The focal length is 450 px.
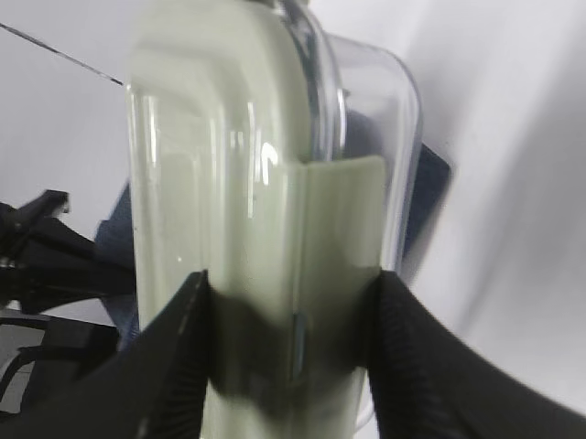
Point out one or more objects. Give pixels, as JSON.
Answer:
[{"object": "box", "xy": [230, 183]}]

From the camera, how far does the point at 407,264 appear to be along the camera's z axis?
0.37 m

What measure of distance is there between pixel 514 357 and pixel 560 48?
0.719ft

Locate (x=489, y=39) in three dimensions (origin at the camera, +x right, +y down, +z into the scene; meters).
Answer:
(0.163, -0.137, 0.380)

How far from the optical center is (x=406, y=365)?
78mm

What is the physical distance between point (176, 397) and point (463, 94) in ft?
1.22

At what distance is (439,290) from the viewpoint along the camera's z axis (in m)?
0.34

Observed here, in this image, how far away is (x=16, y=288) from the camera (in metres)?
0.32

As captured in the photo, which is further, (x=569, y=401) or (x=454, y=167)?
(x=454, y=167)

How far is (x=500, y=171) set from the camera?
13.09 inches

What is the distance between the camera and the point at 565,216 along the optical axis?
28.8 cm

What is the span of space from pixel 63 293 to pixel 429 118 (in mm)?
332

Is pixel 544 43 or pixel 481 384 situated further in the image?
pixel 544 43

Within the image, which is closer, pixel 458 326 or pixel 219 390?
pixel 219 390

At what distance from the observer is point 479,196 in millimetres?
339

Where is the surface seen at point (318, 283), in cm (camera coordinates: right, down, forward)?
(0.5, 1.8, 10.0)

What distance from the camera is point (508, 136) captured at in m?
0.34

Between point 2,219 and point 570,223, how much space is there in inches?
15.02
